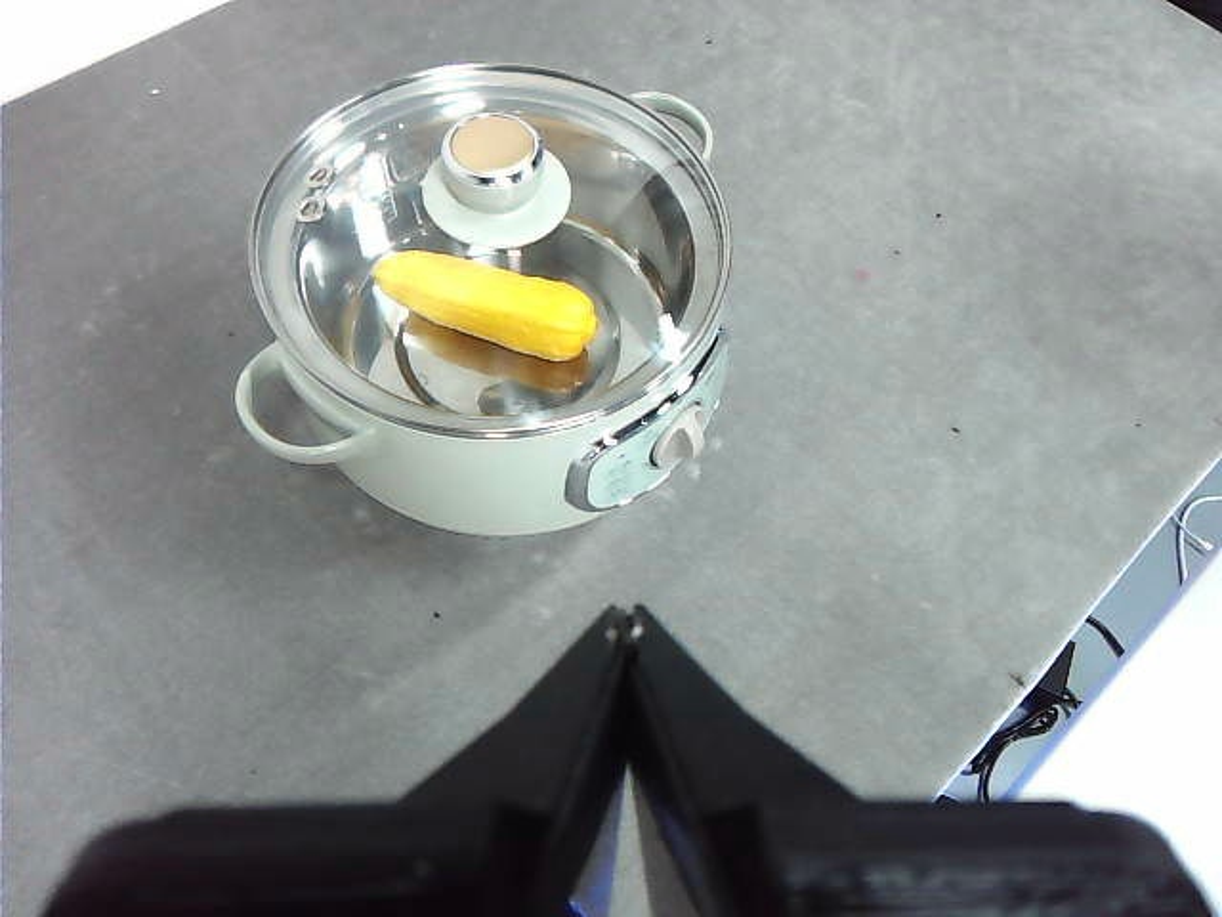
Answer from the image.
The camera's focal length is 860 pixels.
If the robot collected items in top-down order as shown in the photo, which of the corn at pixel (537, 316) or the lid would be collected later?
the corn
If you need the longer item, which of the lid or the corn should you not choose?
the corn
If you wanted to hide one of these under the other, which would go on top, the corn or the lid?
the lid
